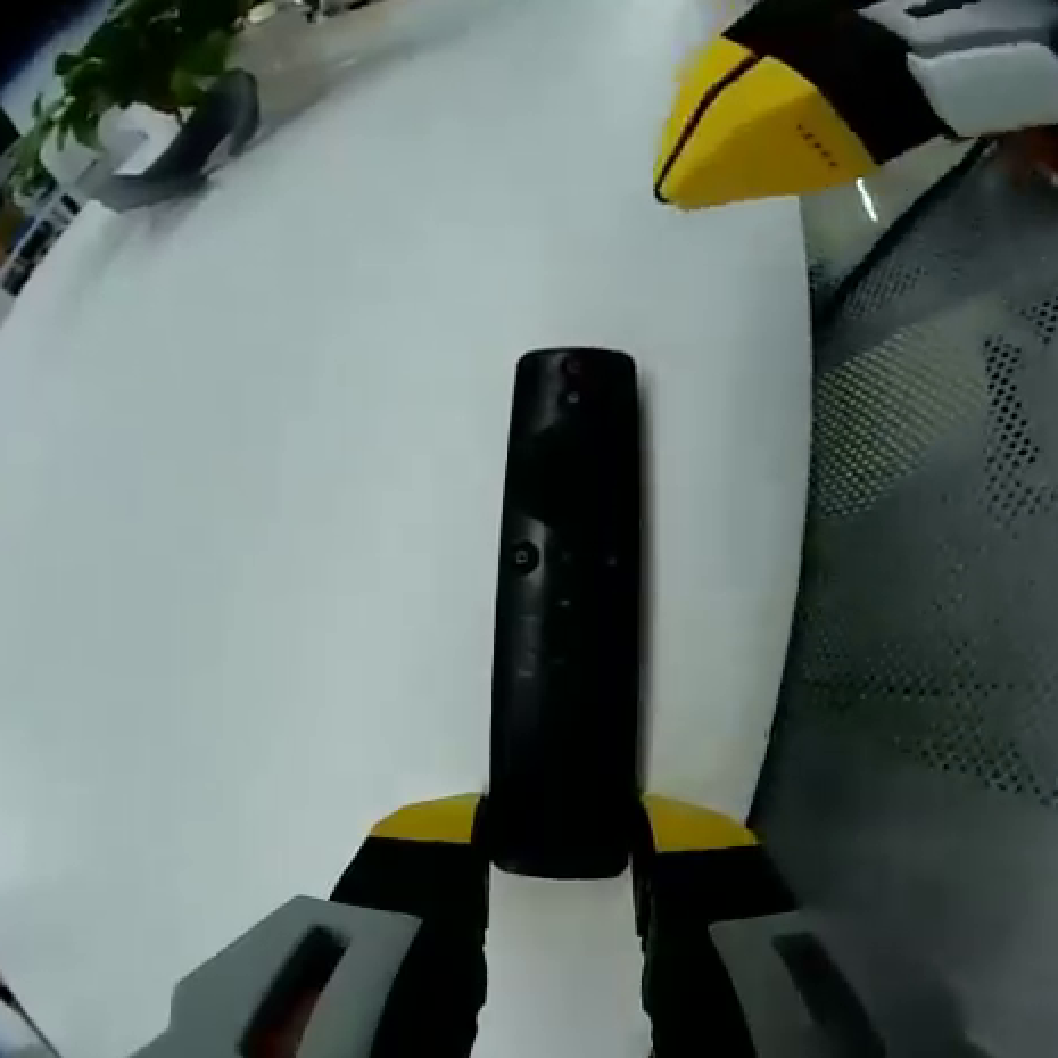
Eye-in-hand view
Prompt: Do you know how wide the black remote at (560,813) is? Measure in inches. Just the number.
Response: 1.3

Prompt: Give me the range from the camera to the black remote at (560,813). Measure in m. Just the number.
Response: 0.102

